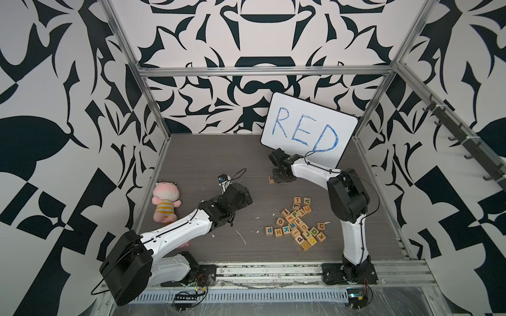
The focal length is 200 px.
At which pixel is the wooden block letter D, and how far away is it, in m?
(314, 231), 0.836 m
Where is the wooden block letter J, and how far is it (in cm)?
(307, 234), 83.1 cm
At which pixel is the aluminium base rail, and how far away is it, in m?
(229, 276), 0.767 m
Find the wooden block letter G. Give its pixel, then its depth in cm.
(280, 222), 85.9 cm
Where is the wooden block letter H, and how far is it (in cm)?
(278, 231), 83.5 cm
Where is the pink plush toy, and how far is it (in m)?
(166, 194), 0.893 m
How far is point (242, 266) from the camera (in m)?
0.788
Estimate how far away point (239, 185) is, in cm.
68.5
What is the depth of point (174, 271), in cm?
57.7
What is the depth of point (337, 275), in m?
0.752
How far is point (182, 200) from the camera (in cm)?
95.4
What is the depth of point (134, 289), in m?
0.419
